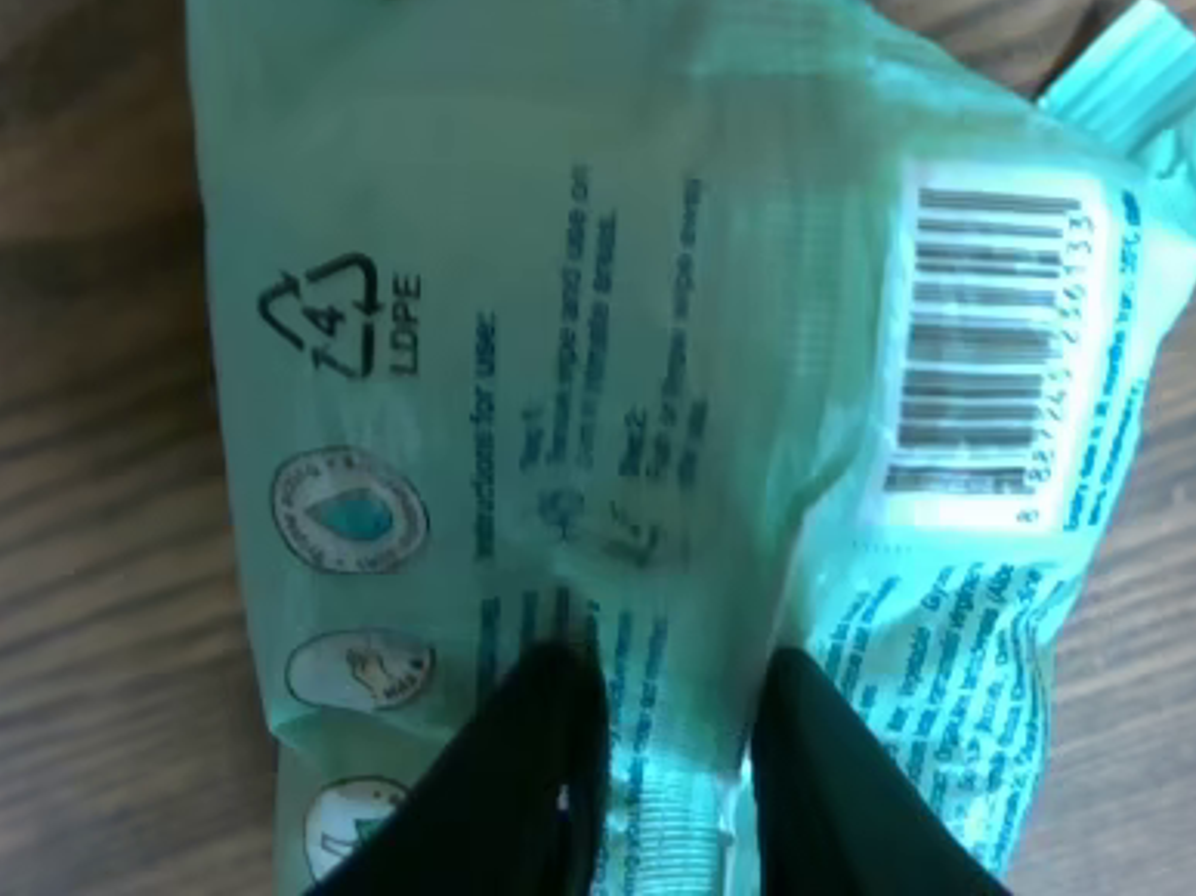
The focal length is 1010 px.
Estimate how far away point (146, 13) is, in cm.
8.3
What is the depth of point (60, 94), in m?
0.085
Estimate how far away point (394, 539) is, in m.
0.082
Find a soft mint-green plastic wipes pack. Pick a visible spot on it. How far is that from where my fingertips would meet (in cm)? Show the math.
Where the fingertips would meet: at (662, 697), depth ~ 9.5 cm
Soft mint-green plastic wipes pack: at (699, 298), depth ~ 7.4 cm
Ahead = object depth - fingertip depth = 7.4 - 9.5 = -2.1 cm
Right of the fingertips ~ 0.3 cm
Down from the fingertips ~ -3.7 cm
Straight-line distance = sqrt(ahead**2 + right**2 + down**2) = sqrt((-2.1)**2 + 0.3**2 + (-3.7)**2) = 4.3 cm
